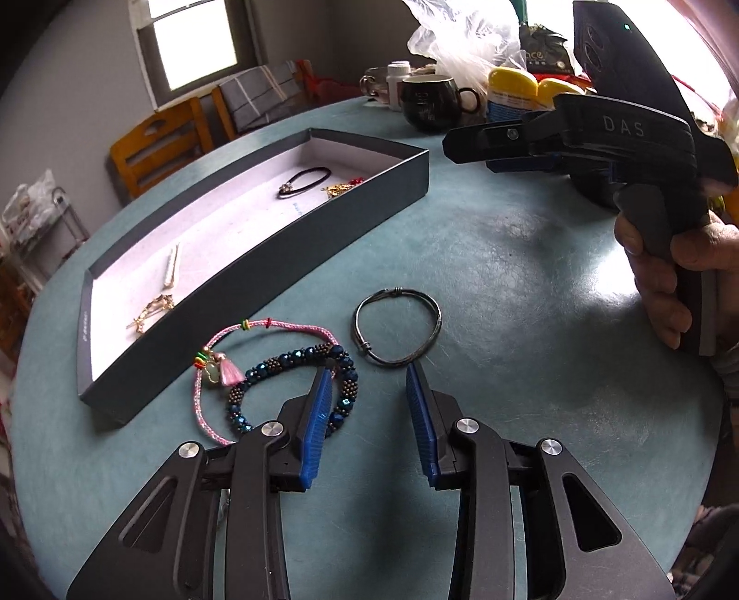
<question>Would you say pixel (479,450) is behind pixel (511,249), depth-wise, from the camera's view? Yes or no?</question>
<answer>no</answer>
<question>Looking at this photo, would you say pixel (336,226) is nearer to the camera than pixel (402,213)? Yes or no?</question>
<answer>yes</answer>
<question>is pixel (431,80) further away than 14 cm from cam
Yes or no?</question>
<answer>yes</answer>
<question>Is the separation between pixel (334,321) and the camera under 10 cm? Yes or no?</question>
<answer>no</answer>
<question>Pixel (295,529) — depth? I need it in cm.</question>
<answer>It's about 8.9 cm away.</answer>
